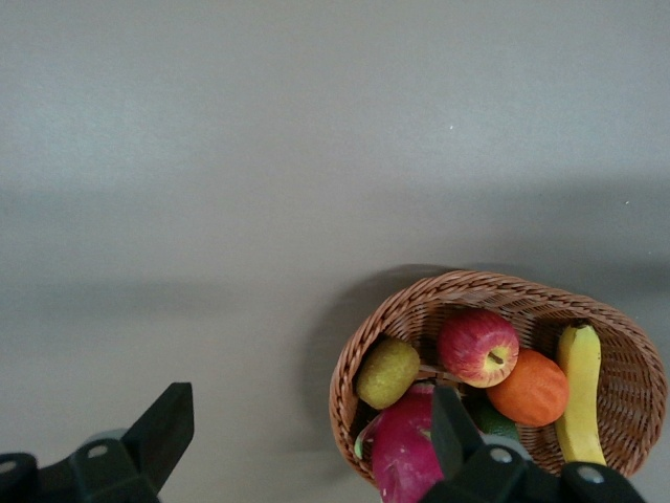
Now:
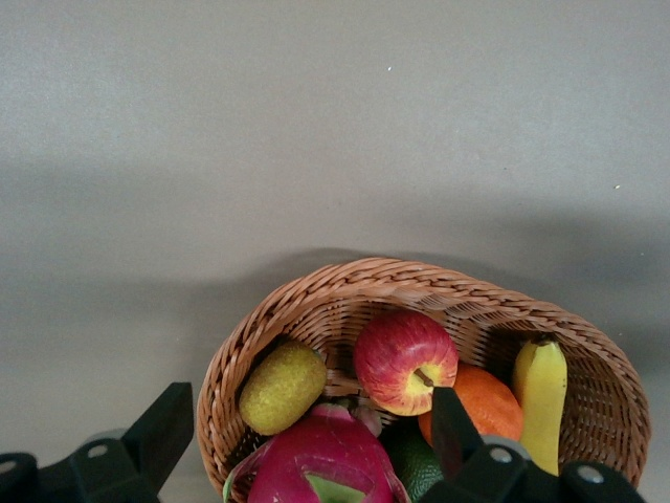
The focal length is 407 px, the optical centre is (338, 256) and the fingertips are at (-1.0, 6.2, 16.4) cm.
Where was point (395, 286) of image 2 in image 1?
[469, 291]
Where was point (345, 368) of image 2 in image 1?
[426, 357]
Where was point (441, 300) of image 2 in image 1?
[501, 299]
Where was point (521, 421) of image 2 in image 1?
[568, 388]
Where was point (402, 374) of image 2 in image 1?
[481, 355]
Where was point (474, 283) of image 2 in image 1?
[529, 284]
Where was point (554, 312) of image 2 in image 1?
[588, 303]
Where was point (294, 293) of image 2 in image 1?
[400, 302]
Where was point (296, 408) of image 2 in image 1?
[404, 385]
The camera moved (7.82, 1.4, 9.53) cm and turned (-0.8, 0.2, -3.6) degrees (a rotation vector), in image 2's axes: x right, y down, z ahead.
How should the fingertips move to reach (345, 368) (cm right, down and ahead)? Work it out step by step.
In image 1: (426, 357)
Lens distortion: small
Without the rotation = (426, 357) rotated by (0.8, -0.2, 3.6) degrees = (418, 356)
Disparity in x = 418 - 345 = 73 px
Pixels from centre = 418 - 338 = 80 px
Depth = (focal length * move right - pixels from centre * move ahead) / disparity = (407 * 7.82 - 80 * 9.53) / 73 = (3182.74 - 762.4) / 73 = 2420.34 / 73 = 33.2 cm
Right of the camera = (x - centre x) * depth / focal length = (345 - 338) * 33.2 / 407 = 0.6 cm
Down from the camera = (y - centre y) * depth / focal length = (368 - 256) * 33.2 / 407 = 9.1 cm
From the fingertips = (right, down, depth) - fingertips = (0.6, 9.1, 33.2) - (-1.0, 6.2, 16.4) = (1.6, 2.9, 16.8) cm
Between the fingers? no
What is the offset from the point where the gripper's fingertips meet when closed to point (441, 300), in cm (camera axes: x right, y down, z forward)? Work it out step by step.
In image 1: (501, 299)
Lens distortion: small
Without the rotation = (501, 299) rotated by (0.8, -0.2, 3.6) degrees = (496, 303)
Disparity in x = 496 - 441 = 55 px
Pixels from centre = 496 - 338 = 158 px
Depth = (focal length * move right - pixels from centre * move ahead) / disparity = (407 * 7.82 - 158 * 9.53) / 55 = (3182.74 - 1505.74) / 55 = 1677 / 55 = 30.5 cm
Right of the camera = (x - centre x) * depth / focal length = (441 - 338) * 30.5 / 407 = 7.7 cm
Down from the camera = (y - centre y) * depth / focal length = (300 - 256) * 30.5 / 407 = 3.3 cm
From the fingertips = (right, down, depth) - fingertips = (7.7, 3.3, 30.5) - (-1.0, 6.2, 16.4) = (8.7, -2.9, 14.1) cm
Between the fingers? no
